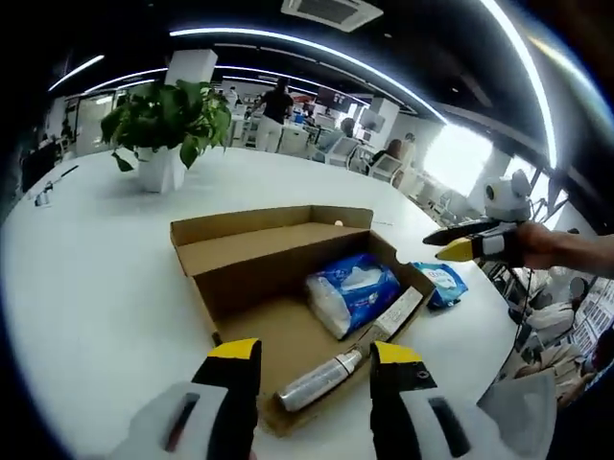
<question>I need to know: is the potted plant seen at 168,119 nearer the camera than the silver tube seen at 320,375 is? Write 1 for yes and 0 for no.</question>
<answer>0</answer>
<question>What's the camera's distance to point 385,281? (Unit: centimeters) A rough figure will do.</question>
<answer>29 cm</answer>
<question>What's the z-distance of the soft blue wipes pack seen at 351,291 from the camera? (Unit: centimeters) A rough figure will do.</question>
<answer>26 cm</answer>
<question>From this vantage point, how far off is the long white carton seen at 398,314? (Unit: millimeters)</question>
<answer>236 mm</answer>
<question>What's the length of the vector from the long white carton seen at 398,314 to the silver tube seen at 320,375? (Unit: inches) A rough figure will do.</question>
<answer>5 in</answer>
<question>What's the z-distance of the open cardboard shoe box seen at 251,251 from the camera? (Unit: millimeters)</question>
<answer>227 mm</answer>
